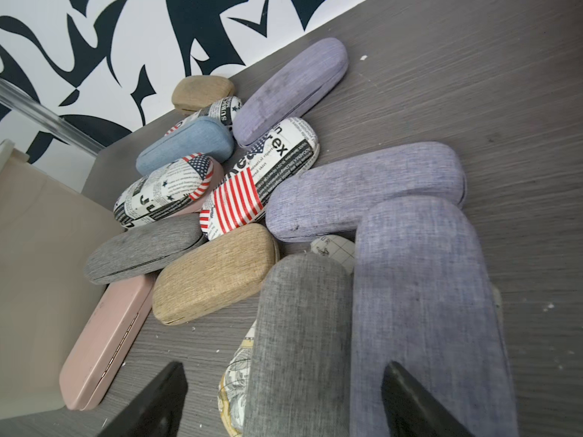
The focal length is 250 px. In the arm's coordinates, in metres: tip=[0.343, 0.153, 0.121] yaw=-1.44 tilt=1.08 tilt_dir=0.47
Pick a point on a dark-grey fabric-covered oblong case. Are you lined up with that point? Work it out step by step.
Dark-grey fabric-covered oblong case: at (299, 344)
Spot straight below the gripper: (340, 376)
Error right in the image ≈ -0.017 m
Error up in the image ≈ 0.014 m
Image right, in the arm's axes = (cos(yaw), sin(yaw)) = (cos(-1.44), sin(-1.44)) = (0.130, -0.991)
Image up, in the arm's axes = (-sin(yaw), cos(yaw)) = (0.991, 0.130)
Move = error right * image right + error up * image up = -0.017 * (0.130, -0.991) + 0.014 * (0.991, 0.130) = (0.012, 0.019) m
Target = tip + move = (0.343, 0.153) + (0.012, 0.019) = (0.355, 0.172) m
Distance to move = sqrt(0.012^2 + 0.019^2) = 0.022 m
Lined up (within 0.02 m)? 0.022 >= 0.02, so no
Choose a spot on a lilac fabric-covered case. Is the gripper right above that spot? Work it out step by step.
Lilac fabric-covered case: at (428, 313)
Spot straight below the gripper: (340, 376)
Error right in the image ≈ 0.048 m
Error up in the image ≈ 0.023 m
Image right, in the arm's axes = (cos(yaw), sin(yaw)) = (cos(-1.44), sin(-1.44)) = (0.130, -0.991)
Image up, in the arm's axes = (-sin(yaw), cos(yaw)) = (0.991, 0.130)
Move = error right * image right + error up * image up = 0.048 * (0.130, -0.991) + 0.023 * (0.991, 0.130) = (0.029, -0.045) m
Target = tip + move = (0.343, 0.153) + (0.029, -0.045) = (0.372, 0.108) m
Distance to move = sqrt(0.029^2 + (-0.045)^2) = 0.054 m
Lined up (within 0.02 m)? 0.054 >= 0.02, so no
